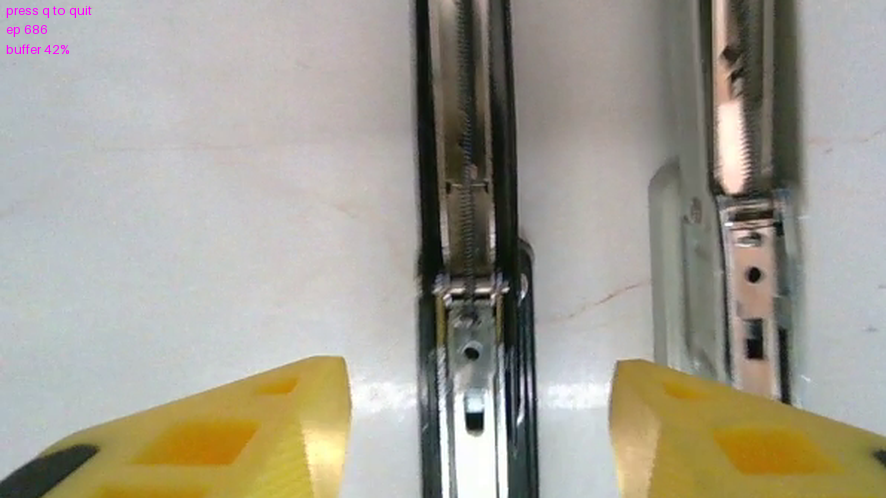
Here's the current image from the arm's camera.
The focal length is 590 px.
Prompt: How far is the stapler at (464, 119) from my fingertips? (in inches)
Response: 2.4

